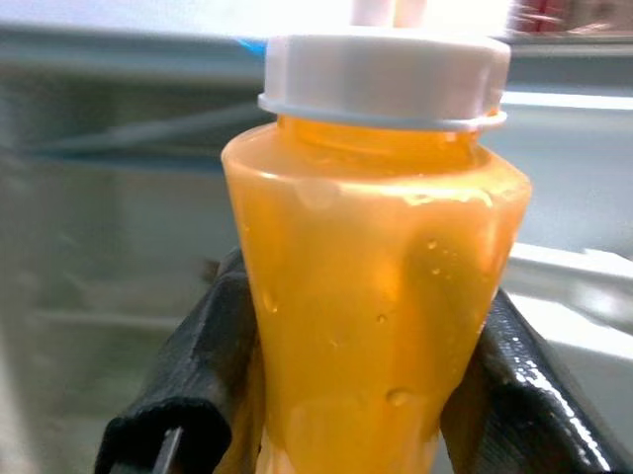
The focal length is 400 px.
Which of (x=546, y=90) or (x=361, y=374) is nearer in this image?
(x=361, y=374)

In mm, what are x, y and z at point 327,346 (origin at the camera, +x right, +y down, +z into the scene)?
(2, 17, 60)

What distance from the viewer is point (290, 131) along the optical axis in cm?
6.3

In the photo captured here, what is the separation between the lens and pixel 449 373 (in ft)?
0.20

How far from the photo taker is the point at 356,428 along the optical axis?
0.210 feet

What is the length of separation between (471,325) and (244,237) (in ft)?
0.12

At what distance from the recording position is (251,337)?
6.2 centimetres

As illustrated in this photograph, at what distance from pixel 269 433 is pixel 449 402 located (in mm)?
32

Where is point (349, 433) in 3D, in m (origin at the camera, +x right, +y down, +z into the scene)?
(0.006, 0.033, 0.065)

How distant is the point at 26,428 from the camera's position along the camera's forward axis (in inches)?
20.68

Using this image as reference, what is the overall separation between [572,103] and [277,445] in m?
0.28

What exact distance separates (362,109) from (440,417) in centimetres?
5.4

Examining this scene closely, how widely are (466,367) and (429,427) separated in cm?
1.2

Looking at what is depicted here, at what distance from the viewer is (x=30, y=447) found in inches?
21.02

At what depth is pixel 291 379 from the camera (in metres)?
0.06

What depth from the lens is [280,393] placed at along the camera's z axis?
0.218 ft

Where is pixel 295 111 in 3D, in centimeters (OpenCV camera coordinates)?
(-0.3, -1.8, 6.0)

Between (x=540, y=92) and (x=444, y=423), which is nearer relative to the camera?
(x=444, y=423)

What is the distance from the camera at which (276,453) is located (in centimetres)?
7.1

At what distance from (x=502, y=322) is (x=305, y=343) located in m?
0.03

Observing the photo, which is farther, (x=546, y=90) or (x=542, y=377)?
(x=546, y=90)
